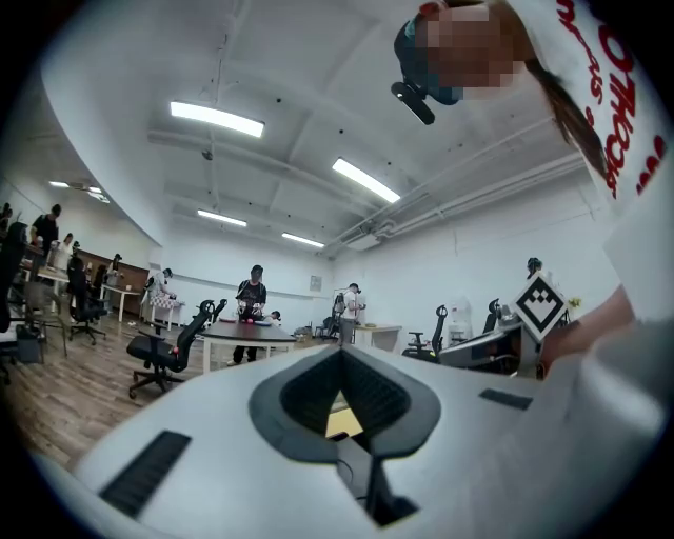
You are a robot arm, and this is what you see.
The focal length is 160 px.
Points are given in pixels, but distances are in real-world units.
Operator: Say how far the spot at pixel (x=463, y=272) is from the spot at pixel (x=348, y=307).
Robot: 228 cm.
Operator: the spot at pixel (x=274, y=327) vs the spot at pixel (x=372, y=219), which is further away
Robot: The spot at pixel (x=372, y=219).
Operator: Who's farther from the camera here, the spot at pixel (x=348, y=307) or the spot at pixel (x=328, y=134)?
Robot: The spot at pixel (x=348, y=307).
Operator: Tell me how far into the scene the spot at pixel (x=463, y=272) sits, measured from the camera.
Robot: 243 cm.
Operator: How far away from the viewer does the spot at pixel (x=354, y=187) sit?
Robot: 326 cm.
